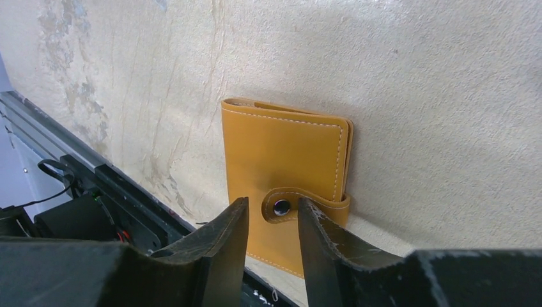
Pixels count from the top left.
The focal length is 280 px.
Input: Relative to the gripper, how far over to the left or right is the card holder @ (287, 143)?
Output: right: 0.3 inches
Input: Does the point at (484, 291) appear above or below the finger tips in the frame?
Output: below
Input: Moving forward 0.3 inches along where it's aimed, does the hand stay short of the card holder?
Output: yes
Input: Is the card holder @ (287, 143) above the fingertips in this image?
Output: yes
